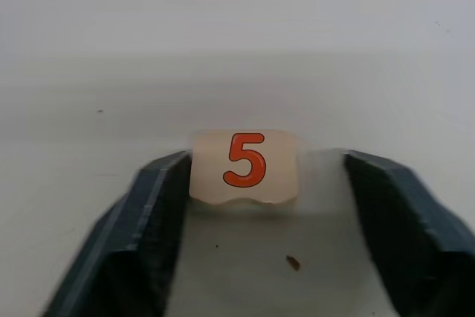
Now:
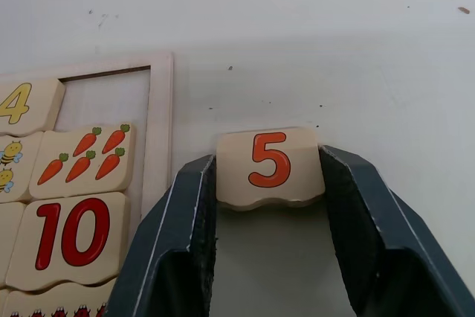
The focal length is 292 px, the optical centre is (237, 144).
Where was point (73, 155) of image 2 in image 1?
out of view
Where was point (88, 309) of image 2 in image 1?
out of view
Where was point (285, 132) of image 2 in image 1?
moved
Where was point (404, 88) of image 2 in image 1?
out of view
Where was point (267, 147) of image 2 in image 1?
moved
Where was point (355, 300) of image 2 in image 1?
on the gripper
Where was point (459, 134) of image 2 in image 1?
out of view
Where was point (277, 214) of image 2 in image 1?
moved
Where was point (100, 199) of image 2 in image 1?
out of view
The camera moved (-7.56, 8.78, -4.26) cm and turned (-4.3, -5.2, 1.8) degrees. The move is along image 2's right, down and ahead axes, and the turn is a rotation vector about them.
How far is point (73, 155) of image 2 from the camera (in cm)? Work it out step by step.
Same point in image 1: out of view, so can't triangulate
Depth: about 10.7 cm
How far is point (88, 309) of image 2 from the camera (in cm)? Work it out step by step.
Same point in image 1: out of view, so can't triangulate
Depth: about 8.3 cm
